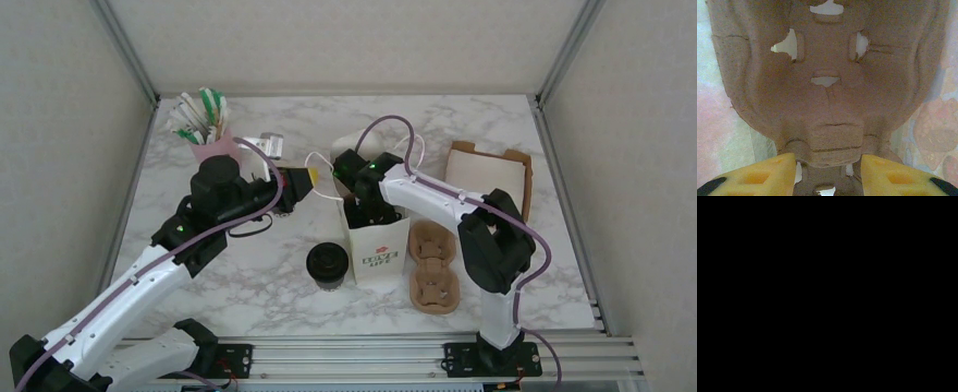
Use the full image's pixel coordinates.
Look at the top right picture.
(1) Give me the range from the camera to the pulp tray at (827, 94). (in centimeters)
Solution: Approximately 11.3 cm
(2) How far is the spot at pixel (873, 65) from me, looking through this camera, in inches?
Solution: Approximately 4.4 in
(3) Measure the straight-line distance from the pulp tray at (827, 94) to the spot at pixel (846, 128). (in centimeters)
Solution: Approximately 3.0 cm
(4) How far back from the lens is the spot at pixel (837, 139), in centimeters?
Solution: Approximately 9.4 cm
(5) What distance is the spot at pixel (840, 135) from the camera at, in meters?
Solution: Approximately 0.094 m
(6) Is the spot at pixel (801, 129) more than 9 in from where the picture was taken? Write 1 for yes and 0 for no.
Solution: 0
